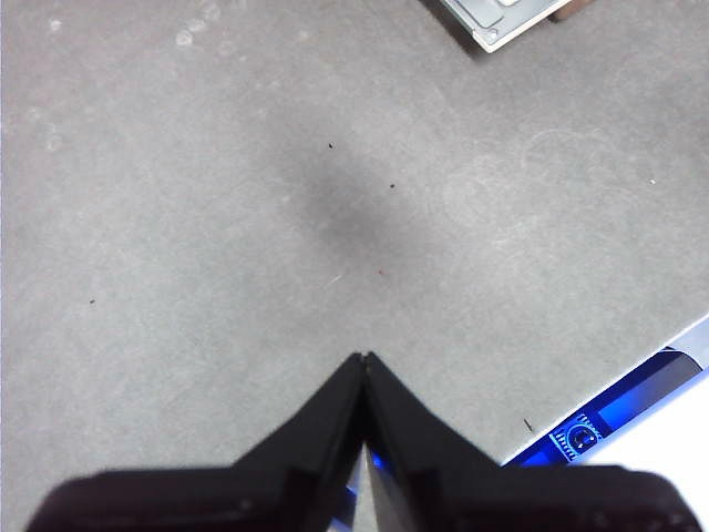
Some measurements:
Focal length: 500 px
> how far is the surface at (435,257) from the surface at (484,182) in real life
They're about 6.8cm apart.
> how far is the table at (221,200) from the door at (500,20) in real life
They're about 24.5cm apart.
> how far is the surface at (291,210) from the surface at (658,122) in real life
They're about 27.8cm apart.
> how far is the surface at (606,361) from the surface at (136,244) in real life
They're about 35.2cm apart.
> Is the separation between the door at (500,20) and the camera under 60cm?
yes
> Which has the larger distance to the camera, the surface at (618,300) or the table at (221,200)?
The table at (221,200) is farther.
